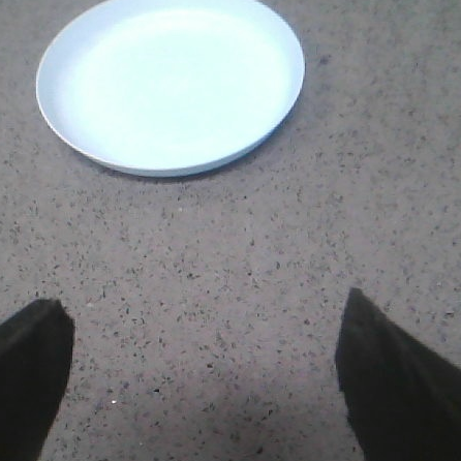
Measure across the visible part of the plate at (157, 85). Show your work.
Real span ≈ 17.9 cm
Edge pixels: (36, 86), (301, 86)
Span in pixels = 301 − 36 = 265 px
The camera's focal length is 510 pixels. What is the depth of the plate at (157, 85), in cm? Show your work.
Distance from the camera = focal length × real span / span in pixels = 510 × 17.9 / 265 = 34.4 cm
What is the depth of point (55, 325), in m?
0.103
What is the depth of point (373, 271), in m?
0.279
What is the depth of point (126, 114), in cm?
35.5
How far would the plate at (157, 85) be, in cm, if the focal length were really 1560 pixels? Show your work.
Distance from the camera = focal length × real span / span in pixels = 1560 × 17.9 / 265 = 105.4 cm
